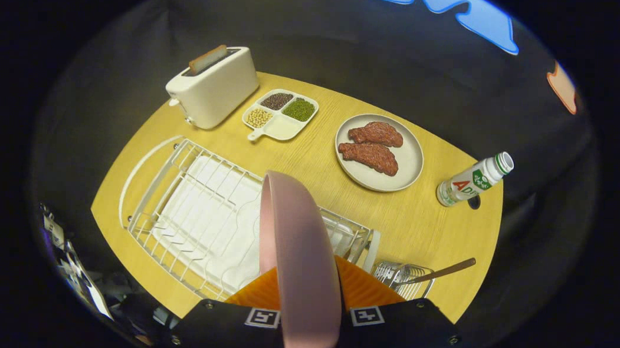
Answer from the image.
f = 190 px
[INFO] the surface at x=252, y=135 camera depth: 16.5 inches
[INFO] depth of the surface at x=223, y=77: 14.0 inches
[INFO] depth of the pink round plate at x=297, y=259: 3.1 inches
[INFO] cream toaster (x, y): x=211, y=85
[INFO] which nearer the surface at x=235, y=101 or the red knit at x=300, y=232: not in the image
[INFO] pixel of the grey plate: x=405, y=171
